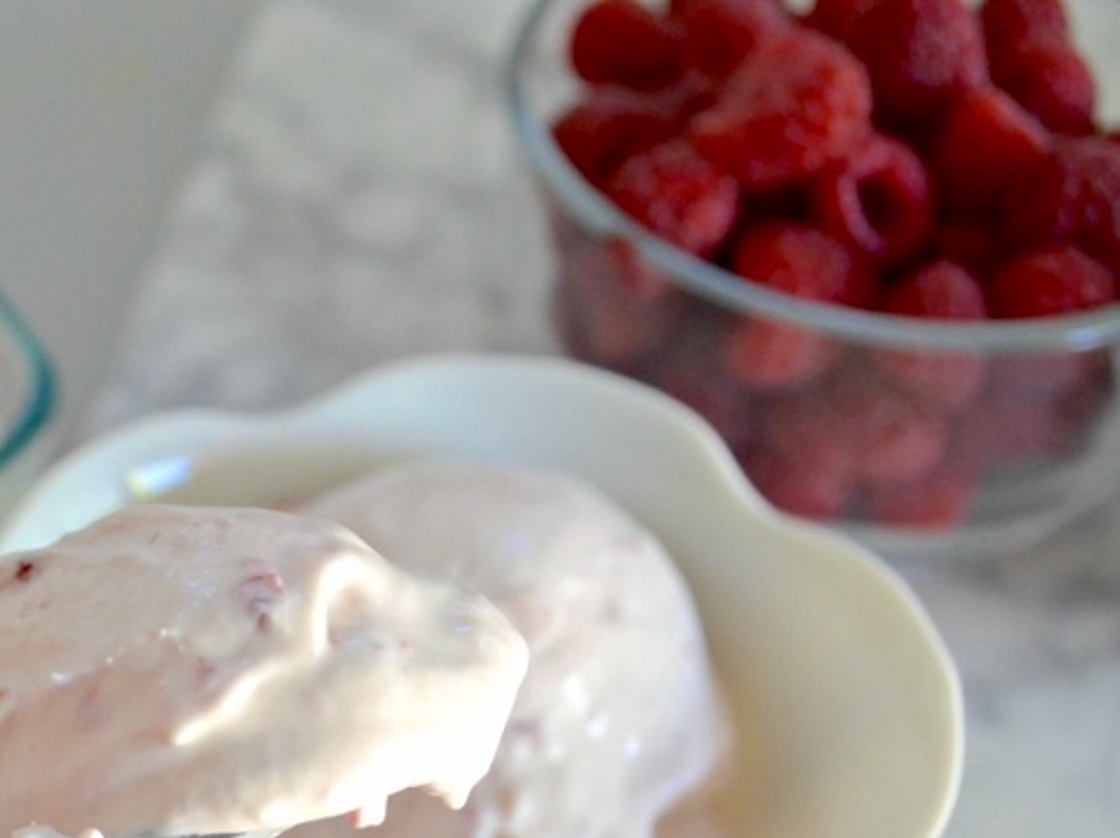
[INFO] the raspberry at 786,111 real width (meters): 0.019
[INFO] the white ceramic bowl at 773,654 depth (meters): 0.305
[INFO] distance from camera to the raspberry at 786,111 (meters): 0.310
